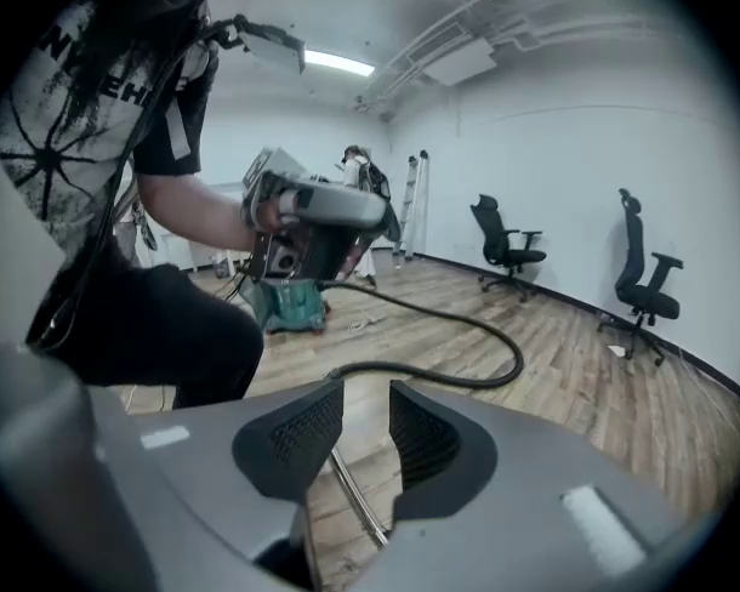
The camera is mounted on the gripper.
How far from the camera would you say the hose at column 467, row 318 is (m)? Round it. Roughly 1.2m
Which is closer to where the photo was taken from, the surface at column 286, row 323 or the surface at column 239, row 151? The surface at column 286, row 323
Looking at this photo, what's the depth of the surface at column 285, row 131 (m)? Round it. Roughly 2.4m
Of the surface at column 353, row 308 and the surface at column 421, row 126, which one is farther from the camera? The surface at column 421, row 126
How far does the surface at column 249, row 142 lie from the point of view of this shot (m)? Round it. Roughly 2.2m
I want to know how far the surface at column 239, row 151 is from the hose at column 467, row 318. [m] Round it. Roughly 3.9m
